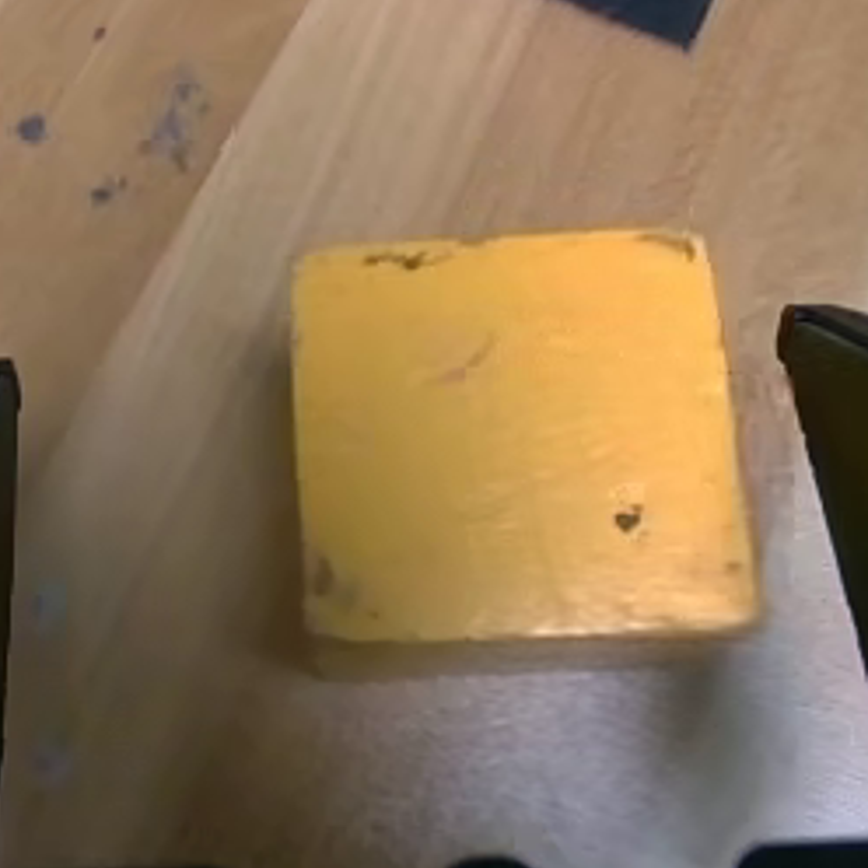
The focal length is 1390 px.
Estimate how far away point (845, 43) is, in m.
0.179
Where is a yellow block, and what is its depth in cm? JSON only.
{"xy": [523, 435], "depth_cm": 12.9}
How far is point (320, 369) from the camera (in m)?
0.133
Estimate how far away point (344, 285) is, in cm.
13.6
